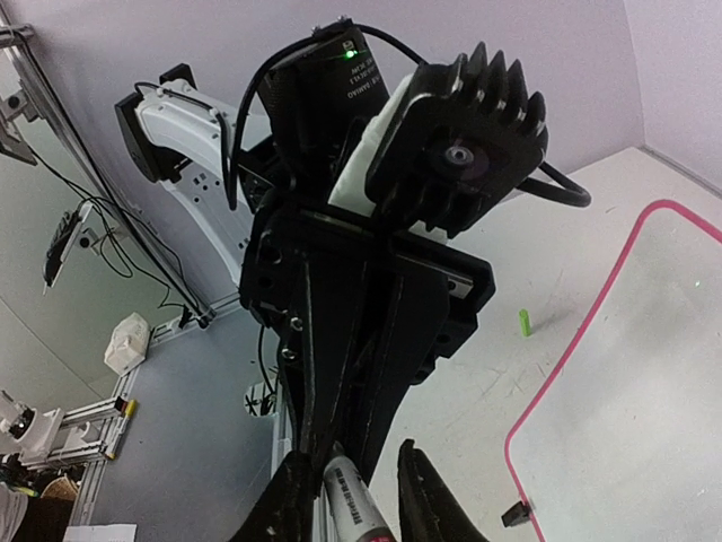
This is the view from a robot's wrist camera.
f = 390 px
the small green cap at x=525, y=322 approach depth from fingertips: 30.9 cm
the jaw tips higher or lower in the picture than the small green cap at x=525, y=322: lower
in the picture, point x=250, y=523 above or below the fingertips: below
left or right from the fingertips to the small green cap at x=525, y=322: right
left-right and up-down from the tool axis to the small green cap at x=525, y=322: right 21.2 cm, then down 16.5 cm
